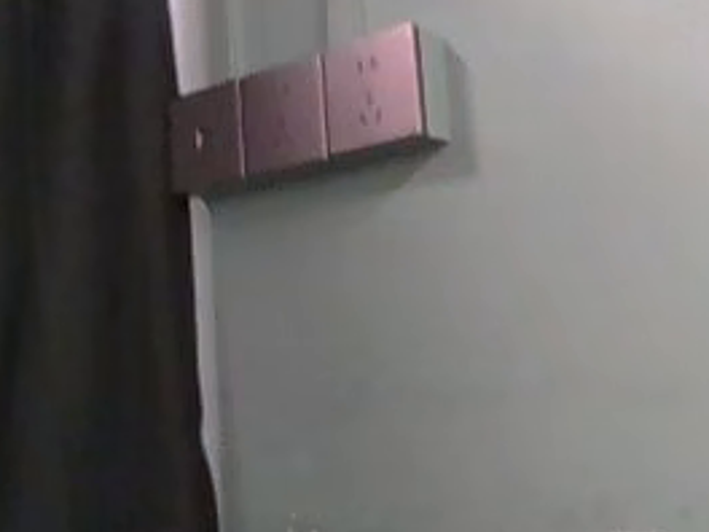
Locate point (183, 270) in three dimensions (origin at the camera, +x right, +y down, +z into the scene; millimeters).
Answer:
(-146, 2, 905)

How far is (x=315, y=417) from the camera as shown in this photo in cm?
84.6

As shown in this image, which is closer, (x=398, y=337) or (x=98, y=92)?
(x=398, y=337)

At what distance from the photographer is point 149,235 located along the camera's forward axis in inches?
35.12

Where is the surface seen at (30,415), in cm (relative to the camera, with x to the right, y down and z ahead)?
(-25.6, 11.7, 83.8)

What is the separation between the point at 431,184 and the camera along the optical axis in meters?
0.790

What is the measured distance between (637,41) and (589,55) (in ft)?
0.114

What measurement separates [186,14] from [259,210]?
191 mm

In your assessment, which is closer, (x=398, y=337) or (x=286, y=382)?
(x=398, y=337)

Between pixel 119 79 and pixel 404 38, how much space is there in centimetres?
27.3

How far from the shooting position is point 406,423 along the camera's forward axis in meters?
0.796

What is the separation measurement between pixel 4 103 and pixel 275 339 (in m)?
0.294

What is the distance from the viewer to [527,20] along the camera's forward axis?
746mm

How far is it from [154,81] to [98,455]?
317mm

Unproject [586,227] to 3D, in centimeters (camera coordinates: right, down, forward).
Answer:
(15.6, -2.7, 71.7)

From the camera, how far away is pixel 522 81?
748mm

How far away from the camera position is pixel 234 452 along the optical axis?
2.932ft

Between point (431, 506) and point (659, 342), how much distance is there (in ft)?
0.688

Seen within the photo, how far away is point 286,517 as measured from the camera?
85.8cm

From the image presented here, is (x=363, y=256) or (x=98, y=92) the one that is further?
(x=98, y=92)

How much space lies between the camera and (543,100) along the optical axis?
738 millimetres
